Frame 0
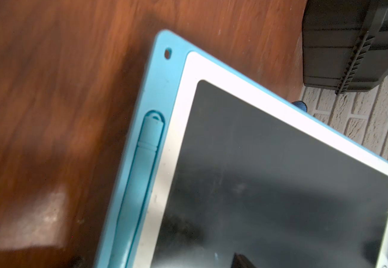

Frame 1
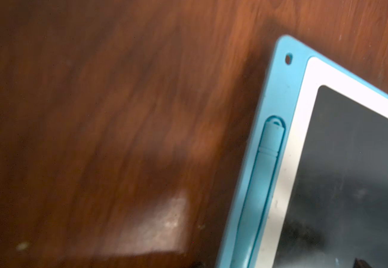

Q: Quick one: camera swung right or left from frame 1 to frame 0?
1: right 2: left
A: 1
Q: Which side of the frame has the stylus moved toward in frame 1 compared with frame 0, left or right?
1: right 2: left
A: 1
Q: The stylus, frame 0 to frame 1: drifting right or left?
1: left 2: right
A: 2
